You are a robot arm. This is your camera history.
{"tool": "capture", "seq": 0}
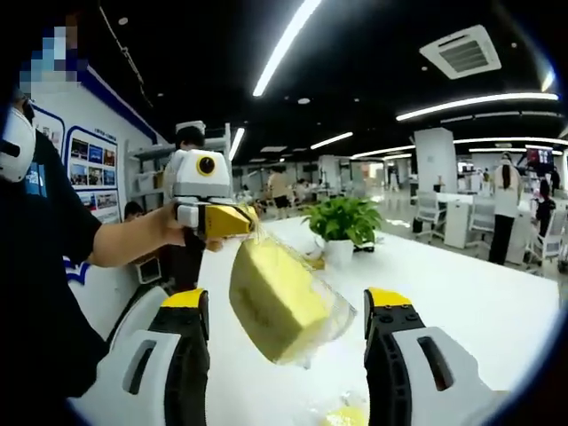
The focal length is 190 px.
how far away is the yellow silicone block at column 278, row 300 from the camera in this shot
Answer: 0.10 m.
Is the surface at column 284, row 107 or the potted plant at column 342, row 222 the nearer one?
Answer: The potted plant at column 342, row 222.
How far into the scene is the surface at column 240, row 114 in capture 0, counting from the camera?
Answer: 3.53 m.
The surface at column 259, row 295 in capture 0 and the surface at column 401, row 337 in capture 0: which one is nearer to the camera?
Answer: The surface at column 401, row 337 in capture 0.
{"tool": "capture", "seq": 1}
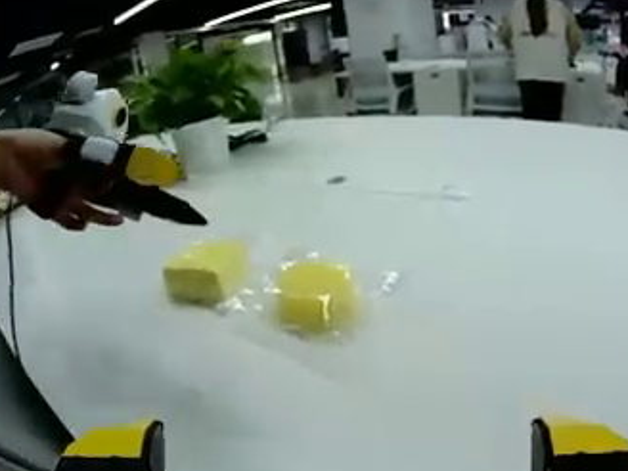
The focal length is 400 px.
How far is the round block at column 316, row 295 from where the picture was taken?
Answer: 0.36 m.
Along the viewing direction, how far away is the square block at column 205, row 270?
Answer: 0.44 m.
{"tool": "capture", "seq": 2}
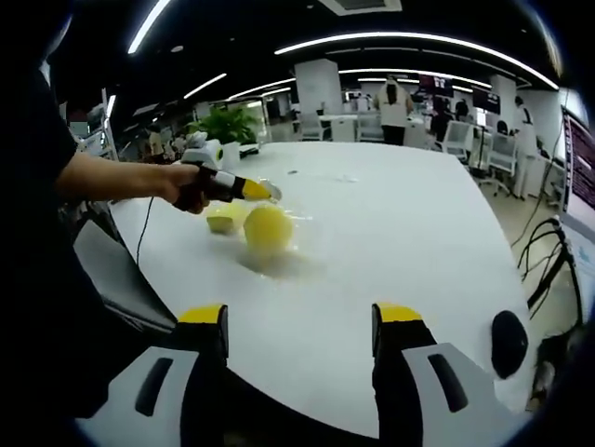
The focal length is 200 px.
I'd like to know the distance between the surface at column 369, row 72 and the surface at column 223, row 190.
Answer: 6.98 m.
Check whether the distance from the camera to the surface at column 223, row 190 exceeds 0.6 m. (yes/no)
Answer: No.
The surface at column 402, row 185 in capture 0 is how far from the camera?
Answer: 4.89 m.
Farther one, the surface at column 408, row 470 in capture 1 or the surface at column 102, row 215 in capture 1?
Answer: The surface at column 102, row 215 in capture 1.
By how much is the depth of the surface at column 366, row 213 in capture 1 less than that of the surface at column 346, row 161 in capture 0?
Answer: 4.91 m.
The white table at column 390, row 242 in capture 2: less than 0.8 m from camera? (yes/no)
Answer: Yes.
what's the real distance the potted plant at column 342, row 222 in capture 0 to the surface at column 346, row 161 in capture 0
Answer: 5.26 m.
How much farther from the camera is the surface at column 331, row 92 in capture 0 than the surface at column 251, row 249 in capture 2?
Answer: 2.56 m.
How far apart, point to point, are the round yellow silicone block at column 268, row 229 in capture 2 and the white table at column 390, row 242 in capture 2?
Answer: 0.22 m.
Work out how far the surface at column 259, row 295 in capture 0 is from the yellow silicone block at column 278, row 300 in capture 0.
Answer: 0.02 m.
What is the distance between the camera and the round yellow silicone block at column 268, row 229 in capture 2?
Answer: 0.32 m.
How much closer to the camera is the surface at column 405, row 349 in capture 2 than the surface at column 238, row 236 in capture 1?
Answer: 0.54 m.
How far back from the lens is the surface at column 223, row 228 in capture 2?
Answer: 0.43 m.
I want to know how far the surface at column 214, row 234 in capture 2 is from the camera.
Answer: 0.44 m.
